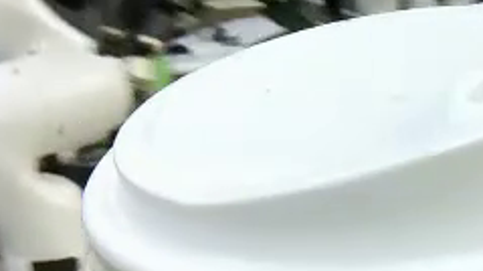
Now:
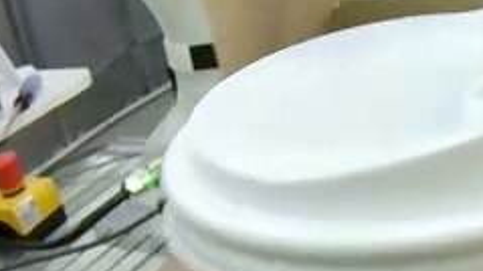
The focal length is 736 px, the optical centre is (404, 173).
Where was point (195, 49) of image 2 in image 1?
[35, 264]
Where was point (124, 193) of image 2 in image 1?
out of view
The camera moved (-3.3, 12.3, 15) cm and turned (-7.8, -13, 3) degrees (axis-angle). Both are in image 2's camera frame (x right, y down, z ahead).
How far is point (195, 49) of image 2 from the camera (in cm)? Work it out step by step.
Same point in image 1: (35, 264)
Lens distortion: too large to triangulate
Estimated depth ≈ 66.6 cm
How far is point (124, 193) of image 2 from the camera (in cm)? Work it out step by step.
Same point in image 1: out of view, so can't triangulate
Estimated depth ≈ 70.0 cm
